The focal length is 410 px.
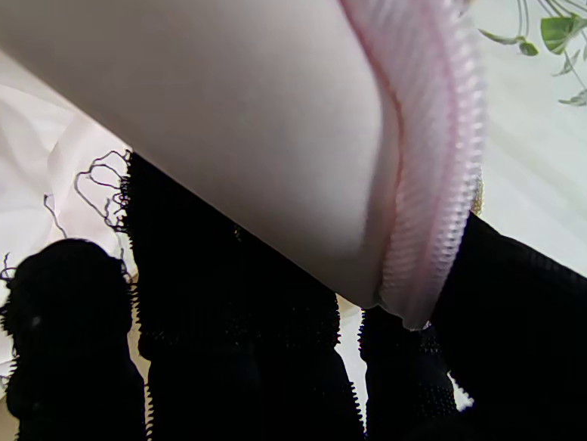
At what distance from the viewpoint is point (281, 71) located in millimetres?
65

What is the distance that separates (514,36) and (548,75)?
0.380ft

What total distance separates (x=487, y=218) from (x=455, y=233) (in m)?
0.542

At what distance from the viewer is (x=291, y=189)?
7.6 cm

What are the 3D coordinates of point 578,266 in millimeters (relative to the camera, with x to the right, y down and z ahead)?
(393, 63, 558)

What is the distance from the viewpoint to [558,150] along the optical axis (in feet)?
2.159

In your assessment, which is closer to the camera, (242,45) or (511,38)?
(242,45)

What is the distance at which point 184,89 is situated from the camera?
0.219 feet

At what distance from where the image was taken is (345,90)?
67 mm

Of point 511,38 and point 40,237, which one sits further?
point 511,38

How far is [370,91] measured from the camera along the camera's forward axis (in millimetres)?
67

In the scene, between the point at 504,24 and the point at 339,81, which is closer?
the point at 339,81

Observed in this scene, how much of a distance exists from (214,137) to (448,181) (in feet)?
0.138

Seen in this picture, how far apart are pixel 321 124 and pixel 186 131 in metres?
0.023

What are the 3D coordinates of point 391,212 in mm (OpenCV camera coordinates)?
(19, -1, 80)

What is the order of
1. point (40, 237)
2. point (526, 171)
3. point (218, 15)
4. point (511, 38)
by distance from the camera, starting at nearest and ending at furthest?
point (218, 15) < point (40, 237) < point (526, 171) < point (511, 38)

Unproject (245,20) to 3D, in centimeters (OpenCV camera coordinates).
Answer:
(-0.7, -3.0, 6.2)

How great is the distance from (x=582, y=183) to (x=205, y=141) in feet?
2.399

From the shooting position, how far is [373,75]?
66 mm

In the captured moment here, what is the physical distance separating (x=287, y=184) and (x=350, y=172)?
1.2 centimetres

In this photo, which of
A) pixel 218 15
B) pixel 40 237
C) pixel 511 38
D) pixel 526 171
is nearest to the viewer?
pixel 218 15

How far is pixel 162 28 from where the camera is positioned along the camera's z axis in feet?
0.204

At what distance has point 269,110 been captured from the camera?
0.224ft
